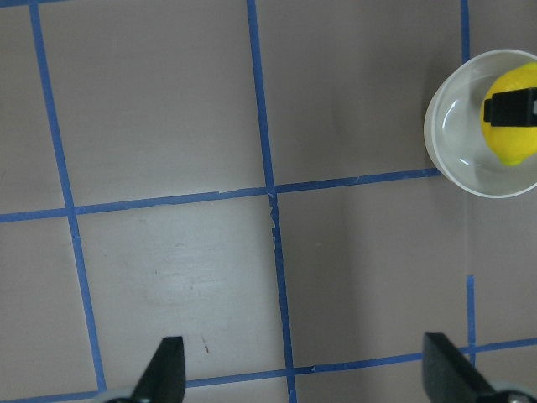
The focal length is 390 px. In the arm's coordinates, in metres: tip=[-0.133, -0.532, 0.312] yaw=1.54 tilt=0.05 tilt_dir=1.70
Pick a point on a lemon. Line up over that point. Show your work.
Lemon: pixel (513, 144)
Where the gripper would land: (270, 223)
Offset right in the picture ≈ 0.239 m
Offset up in the picture ≈ 0.085 m
Picture right, in the arm's axes = (cos(yaw), sin(yaw)) = (cos(1.54), sin(1.54)) = (0.031, 1.000)
Picture up, in the arm's axes = (-sin(yaw), cos(yaw)) = (-1.000, 0.031)
Move = offset right * picture right + offset up * picture up = 0.239 * (0.031, 1.000) + 0.085 * (-1.000, 0.031) = (-0.078, 0.242) m
New position = tip + move = (-0.133, -0.532) + (-0.078, 0.242) = (-0.211, -0.290) m
Distance to move = sqrt((-0.078)^2 + 0.242^2) = 0.254 m
Lined up before moving (within 0.02 m)? 0.254 >= 0.02, so no
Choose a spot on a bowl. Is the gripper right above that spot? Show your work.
Bowl: pixel (459, 151)
Where the gripper would land: (270, 223)
Offset right in the picture ≈ 0.228 m
Offset up in the picture ≈ 0.081 m
Picture right, in the arm's axes = (cos(yaw), sin(yaw)) = (cos(1.54), sin(1.54)) = (0.031, 1.000)
Picture up, in the arm's axes = (-sin(yaw), cos(yaw)) = (-1.000, 0.031)
Move = offset right * picture right + offset up * picture up = 0.228 * (0.031, 1.000) + 0.081 * (-1.000, 0.031) = (-0.074, 0.231) m
New position = tip + move = (-0.133, -0.532) + (-0.074, 0.231) = (-0.207, -0.301) m
Distance to move = sqrt((-0.074)^2 + 0.231^2) = 0.243 m
Lined up (within 0.02 m)? 0.243 >= 0.02, so no
